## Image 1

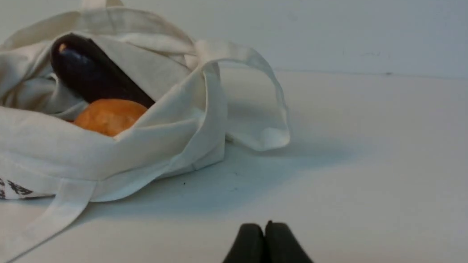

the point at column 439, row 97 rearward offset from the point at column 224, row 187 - 12 cm.
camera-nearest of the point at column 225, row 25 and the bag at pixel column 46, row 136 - The bag at pixel column 46, row 136.
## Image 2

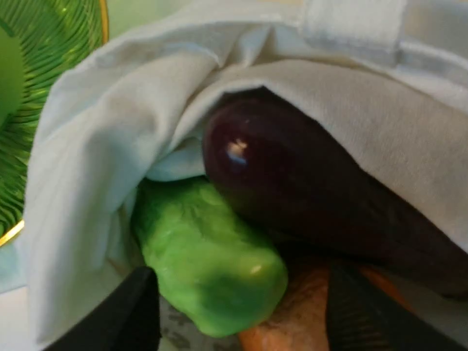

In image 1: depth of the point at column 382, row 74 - 53 cm.
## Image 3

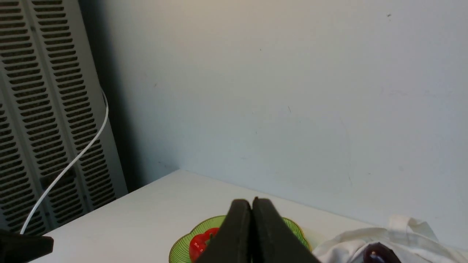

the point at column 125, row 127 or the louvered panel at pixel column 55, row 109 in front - The louvered panel at pixel column 55, row 109.
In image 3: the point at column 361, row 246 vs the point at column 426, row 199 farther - The point at column 426, row 199.
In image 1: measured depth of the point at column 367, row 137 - 41 cm.
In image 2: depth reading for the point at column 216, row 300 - 13 cm.
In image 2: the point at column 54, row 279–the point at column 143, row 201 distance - 4 cm.
